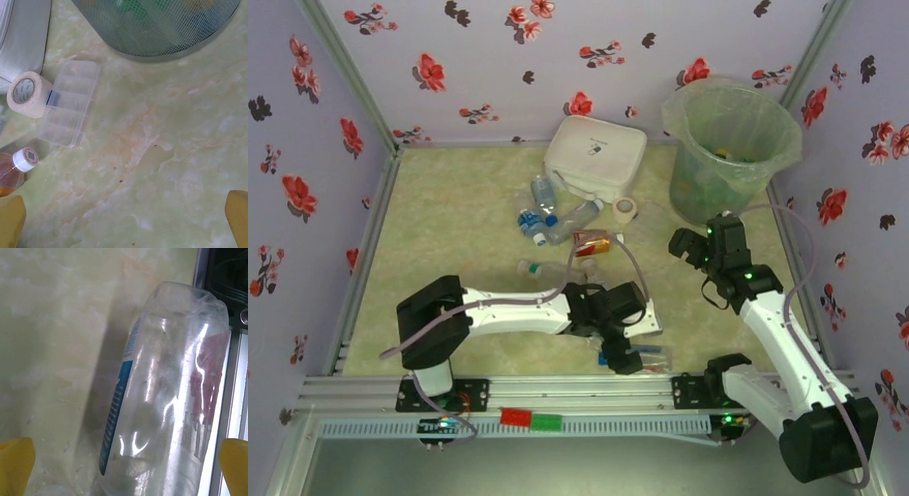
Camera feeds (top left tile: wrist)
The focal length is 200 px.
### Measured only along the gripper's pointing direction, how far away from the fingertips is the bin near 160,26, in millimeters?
roughly 165 mm

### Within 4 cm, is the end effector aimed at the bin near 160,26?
no

